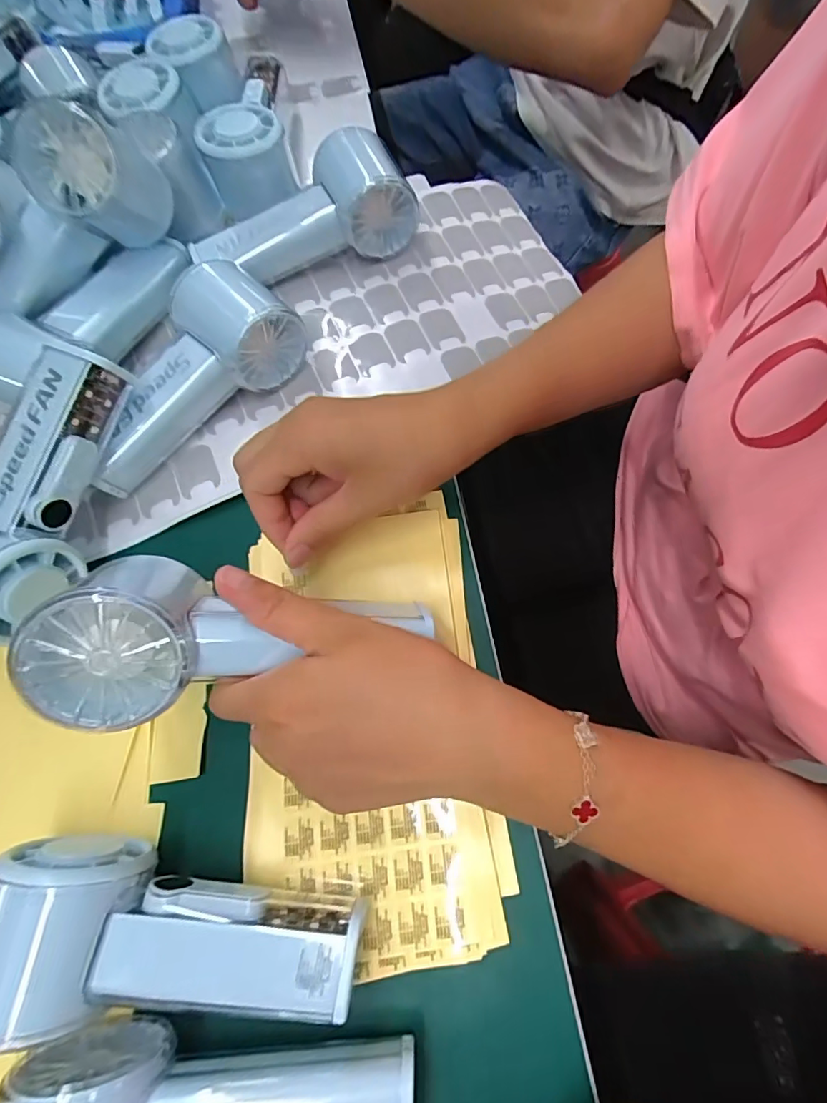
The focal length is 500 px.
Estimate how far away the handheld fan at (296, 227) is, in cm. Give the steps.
Endpoints: (198, 262), (367, 129)
Real size ≈ 14.9 cm
Size in pixels = sqrt((367 - 198)^2 + (262 - 129)^2) = 215 px
Distance = focal length * real size / size in pixels = 500 * 14.9 / 215 = 34.7 cm
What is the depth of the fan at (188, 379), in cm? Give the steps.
Endpoints: (226, 260), (124, 497)
Real size ≈ 15.9 cm
Size in pixels = sqrt((226 - 124)^2 + (497 - 260)^2) = 258 px
Distance = focal length * real size / size in pixels = 500 * 15.9 / 258 = 30.8 cm
